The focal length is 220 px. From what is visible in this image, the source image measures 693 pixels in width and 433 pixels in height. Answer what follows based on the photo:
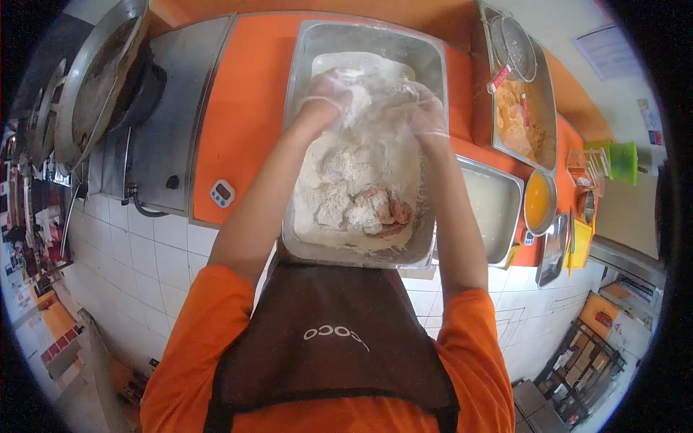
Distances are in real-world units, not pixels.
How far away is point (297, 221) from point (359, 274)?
0.187m

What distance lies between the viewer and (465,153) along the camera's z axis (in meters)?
0.562

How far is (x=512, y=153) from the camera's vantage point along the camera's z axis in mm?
411

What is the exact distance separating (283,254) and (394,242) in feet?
0.877

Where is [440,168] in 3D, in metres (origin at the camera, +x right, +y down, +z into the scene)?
(0.171, -0.075, 0.322)

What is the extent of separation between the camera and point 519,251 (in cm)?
60.7

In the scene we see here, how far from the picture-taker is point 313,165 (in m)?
0.509

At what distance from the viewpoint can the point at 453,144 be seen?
1.885ft

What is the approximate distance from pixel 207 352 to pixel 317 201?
373 mm

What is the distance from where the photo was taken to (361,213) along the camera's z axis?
486 millimetres

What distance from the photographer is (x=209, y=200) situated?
1.746ft

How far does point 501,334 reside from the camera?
189.1 cm

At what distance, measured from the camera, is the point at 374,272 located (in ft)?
1.392

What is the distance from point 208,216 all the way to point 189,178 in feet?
0.415

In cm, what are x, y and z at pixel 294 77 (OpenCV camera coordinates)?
(-7.7, -26.9, 36.6)

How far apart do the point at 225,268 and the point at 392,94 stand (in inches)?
15.42

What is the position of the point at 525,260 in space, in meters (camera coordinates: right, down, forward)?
(0.758, 0.178, 0.620)
